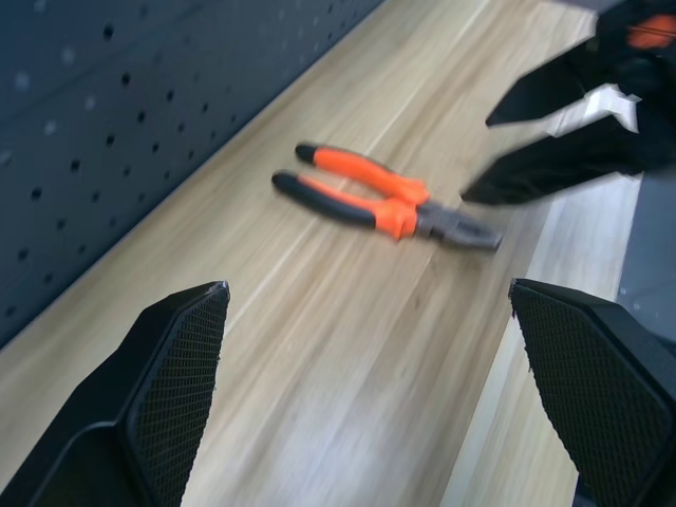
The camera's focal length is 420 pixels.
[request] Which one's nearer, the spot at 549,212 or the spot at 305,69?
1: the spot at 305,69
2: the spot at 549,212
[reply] 2
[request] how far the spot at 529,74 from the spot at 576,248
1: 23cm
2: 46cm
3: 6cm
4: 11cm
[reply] 4
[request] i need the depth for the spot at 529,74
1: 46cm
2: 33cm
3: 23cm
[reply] 3
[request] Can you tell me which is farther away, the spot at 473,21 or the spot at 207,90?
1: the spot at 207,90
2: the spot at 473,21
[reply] 2
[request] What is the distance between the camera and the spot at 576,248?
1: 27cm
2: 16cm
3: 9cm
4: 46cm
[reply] 1
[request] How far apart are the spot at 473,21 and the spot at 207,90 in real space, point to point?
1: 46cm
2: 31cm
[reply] 2
